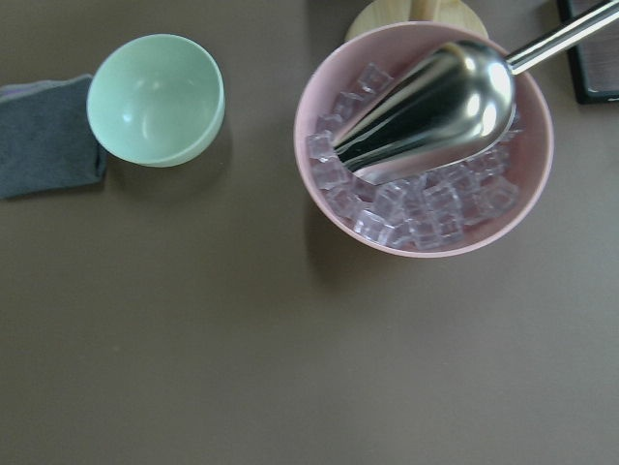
1. Let me know the depth of the surface at (93,44).
About 19.1 in.
2. Let me know the depth of the surface at (392,260).
About 16.0 in.
3. Let me know the depth of the surface at (419,390).
About 14.9 in.
4. Let me know the depth of the surface at (525,277).
About 15.5 in.
5. Let me know the depth of the surface at (384,304).
About 15.6 in.
